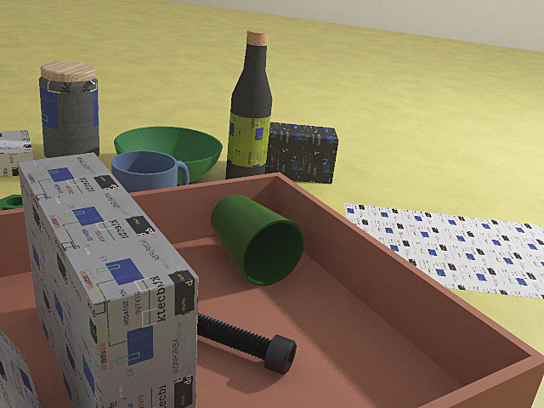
Pick the farther one: pixel column 497, row 65 or the cup @ column 266, row 247. -> pixel column 497, row 65
distance the bolt @ column 249, row 343 and the box @ column 302, row 152 -> 44.8 cm
Using depth, how far is pixel column 130, row 382 from the cup @ column 266, row 247? -> 33.4 cm
Q: distance between pixel column 497, row 65 and pixel column 24, row 261? -> 196.9 cm
What depth would a depth sensor at the camera report for pixel column 24, row 261? -> 60.4 cm
Give me the range from the camera to pixel column 423, row 79. -> 176.4 cm
The bolt @ column 249, row 343 closer than the box @ column 302, row 152? True or false? -> true
